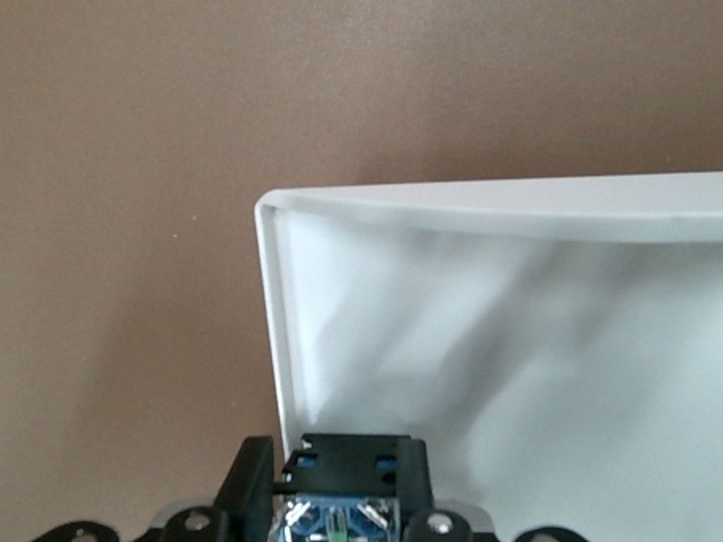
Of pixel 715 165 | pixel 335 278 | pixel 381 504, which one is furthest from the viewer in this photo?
pixel 715 165

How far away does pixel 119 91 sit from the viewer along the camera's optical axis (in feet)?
0.784

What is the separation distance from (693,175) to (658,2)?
72 mm

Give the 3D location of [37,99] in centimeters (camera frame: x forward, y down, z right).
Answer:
(24.5, -6.8, -12.8)

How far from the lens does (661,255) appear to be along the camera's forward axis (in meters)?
0.168

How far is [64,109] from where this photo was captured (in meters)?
0.244

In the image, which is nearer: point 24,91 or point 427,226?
point 427,226

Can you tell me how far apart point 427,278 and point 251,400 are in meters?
0.125

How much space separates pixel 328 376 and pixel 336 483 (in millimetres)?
44

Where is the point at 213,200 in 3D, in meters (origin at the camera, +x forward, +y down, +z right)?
(0.247, -0.028, -0.059)

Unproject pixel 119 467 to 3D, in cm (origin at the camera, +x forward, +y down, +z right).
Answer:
(29.5, 9.2, -11.3)

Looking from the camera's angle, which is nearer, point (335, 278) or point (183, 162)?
point (335, 278)

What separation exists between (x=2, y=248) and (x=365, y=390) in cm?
17.8

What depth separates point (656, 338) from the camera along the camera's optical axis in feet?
0.590

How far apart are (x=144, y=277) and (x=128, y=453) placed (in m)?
0.089

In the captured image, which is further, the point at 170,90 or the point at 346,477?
the point at 170,90

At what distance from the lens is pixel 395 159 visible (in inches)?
9.11

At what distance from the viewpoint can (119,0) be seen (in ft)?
0.748

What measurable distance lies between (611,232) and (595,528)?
4.63 inches

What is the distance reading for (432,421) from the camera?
0.653ft

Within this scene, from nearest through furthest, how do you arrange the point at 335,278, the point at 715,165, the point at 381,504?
the point at 381,504, the point at 335,278, the point at 715,165

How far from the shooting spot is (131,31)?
9.09 inches

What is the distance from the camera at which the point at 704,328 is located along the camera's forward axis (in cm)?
17.6
